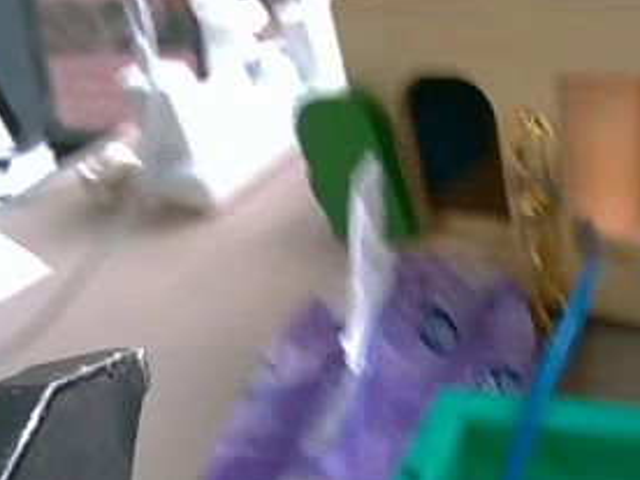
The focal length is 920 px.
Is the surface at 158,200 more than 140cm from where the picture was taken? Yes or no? no
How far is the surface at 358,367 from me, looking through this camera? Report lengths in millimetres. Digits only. 321
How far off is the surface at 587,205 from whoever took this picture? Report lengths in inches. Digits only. 13.9
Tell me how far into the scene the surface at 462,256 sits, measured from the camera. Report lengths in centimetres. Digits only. 39.5
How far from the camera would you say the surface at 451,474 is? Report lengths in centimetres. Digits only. 24.7
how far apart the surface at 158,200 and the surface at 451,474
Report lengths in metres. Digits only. 0.480
